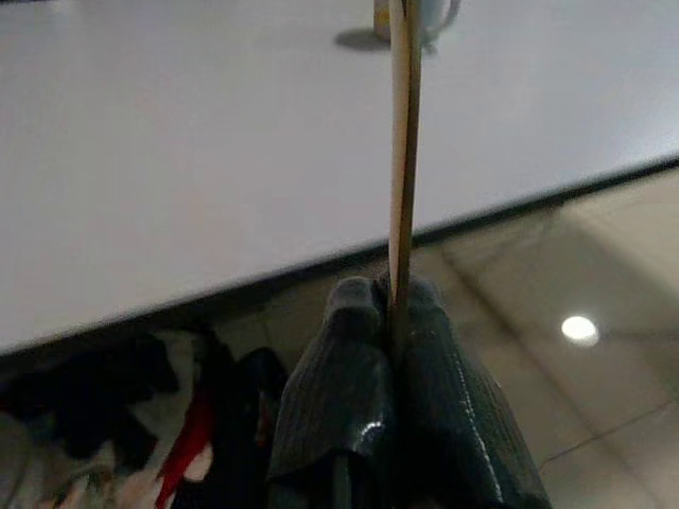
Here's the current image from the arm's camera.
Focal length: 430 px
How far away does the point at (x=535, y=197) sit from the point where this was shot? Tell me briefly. The range from the camera to the point at (x=535, y=197) is 24.4 centimeters.
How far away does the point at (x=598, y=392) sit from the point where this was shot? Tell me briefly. The range from the camera to the point at (x=598, y=392) is 92.8 centimeters.
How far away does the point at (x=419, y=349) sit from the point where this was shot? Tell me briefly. The range from the camera to the point at (x=419, y=349) is 6.7 centimeters.
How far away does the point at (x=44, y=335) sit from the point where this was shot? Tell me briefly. The range from the camera to the point at (x=44, y=335) is 17.1 centimeters.
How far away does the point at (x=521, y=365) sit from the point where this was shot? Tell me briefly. The range from the camera to the point at (x=521, y=365) is 98.0 centimeters.
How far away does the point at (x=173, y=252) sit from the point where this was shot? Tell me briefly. The range from the camera to the point at (x=173, y=252) is 20.9 centimeters.
